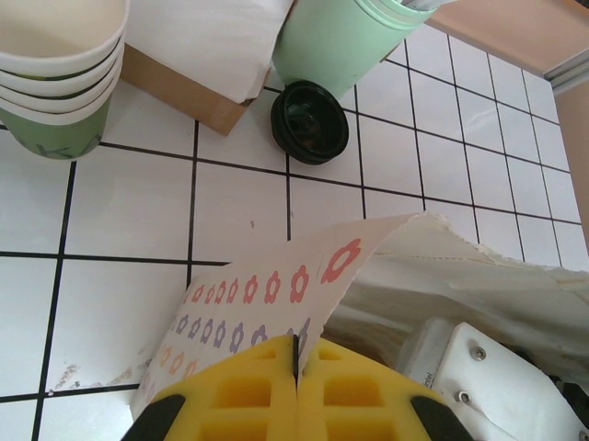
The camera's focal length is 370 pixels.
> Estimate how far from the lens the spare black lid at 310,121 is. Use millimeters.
406 mm.
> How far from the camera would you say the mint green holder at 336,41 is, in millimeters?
347 mm.
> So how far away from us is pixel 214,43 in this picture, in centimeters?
33.8 cm.
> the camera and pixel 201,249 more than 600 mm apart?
No.
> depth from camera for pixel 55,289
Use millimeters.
275 mm.
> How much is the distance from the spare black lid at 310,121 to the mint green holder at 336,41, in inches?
3.4 in.
